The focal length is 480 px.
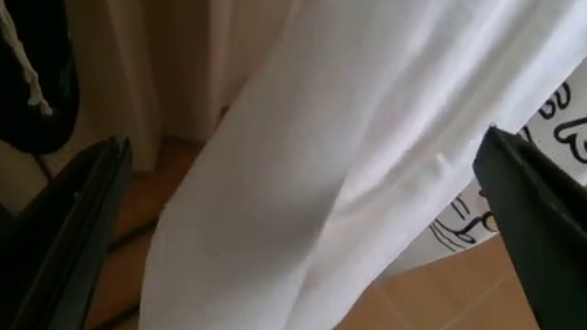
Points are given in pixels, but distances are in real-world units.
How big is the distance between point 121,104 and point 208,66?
0.206m

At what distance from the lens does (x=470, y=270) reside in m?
1.303

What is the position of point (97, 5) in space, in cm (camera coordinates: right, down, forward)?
(-30.6, -24.9, 71.8)

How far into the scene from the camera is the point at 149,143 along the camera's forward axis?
3.760 ft

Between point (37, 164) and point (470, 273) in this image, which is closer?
point (37, 164)

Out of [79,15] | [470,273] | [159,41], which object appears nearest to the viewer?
[79,15]

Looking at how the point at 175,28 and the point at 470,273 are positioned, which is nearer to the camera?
the point at 175,28

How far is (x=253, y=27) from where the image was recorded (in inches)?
43.23

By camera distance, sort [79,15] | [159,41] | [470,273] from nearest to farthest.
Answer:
[79,15] → [159,41] → [470,273]

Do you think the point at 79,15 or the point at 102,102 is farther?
the point at 102,102

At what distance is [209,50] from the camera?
3.260 ft

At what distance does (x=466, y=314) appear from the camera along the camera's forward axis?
48.75 inches

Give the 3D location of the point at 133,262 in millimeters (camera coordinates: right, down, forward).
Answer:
(-393, 237, 1133)

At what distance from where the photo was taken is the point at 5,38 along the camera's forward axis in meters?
0.381

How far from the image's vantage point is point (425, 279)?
1.269 metres

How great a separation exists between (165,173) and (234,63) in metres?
0.348

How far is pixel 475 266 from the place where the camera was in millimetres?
1313

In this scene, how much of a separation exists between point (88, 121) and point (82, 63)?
207mm

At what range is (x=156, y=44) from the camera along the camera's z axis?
3.153 ft

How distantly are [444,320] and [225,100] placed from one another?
809mm

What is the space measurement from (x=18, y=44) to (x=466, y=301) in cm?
119.2

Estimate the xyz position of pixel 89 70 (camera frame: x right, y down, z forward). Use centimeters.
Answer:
(-37.8, -17.5, 85.5)

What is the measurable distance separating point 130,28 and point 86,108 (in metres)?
0.231
